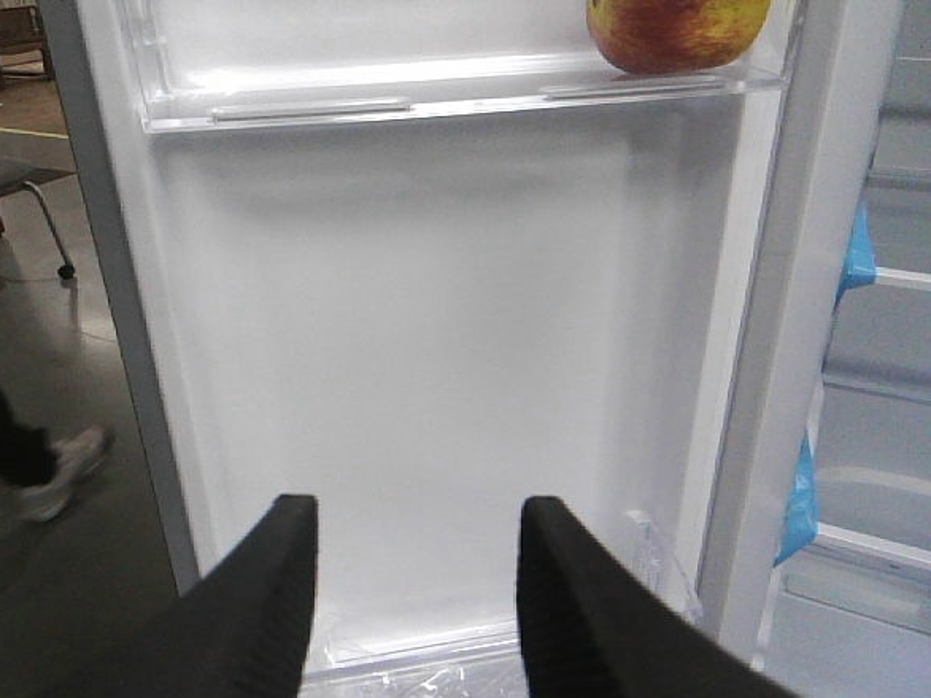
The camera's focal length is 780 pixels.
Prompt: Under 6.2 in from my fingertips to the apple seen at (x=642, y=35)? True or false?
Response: false

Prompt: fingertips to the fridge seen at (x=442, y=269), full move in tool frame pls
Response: 0.6 in right, then 1.5 in down, then 12.7 in forward

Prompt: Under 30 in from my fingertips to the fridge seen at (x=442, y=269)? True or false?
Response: true

